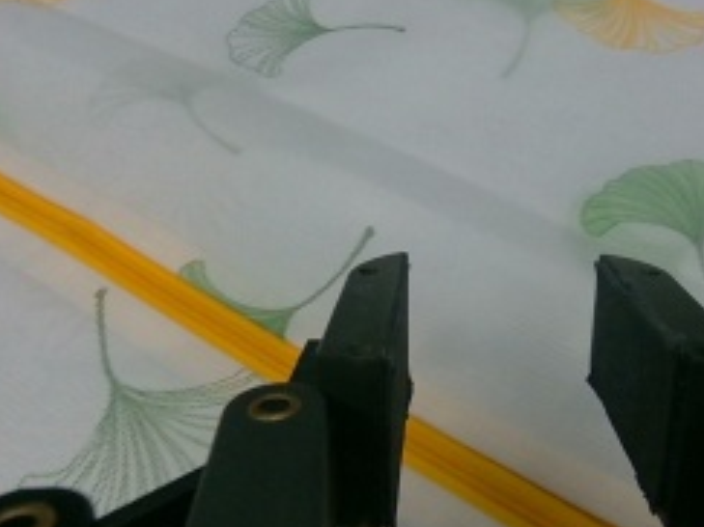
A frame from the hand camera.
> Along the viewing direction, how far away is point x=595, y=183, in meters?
0.17 m.
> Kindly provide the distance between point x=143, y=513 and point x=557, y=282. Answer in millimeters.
118 mm.
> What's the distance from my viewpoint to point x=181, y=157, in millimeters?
201 mm.
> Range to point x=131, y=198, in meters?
0.19 m.
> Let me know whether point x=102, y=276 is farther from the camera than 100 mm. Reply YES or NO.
YES.
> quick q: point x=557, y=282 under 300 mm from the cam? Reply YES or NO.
YES.
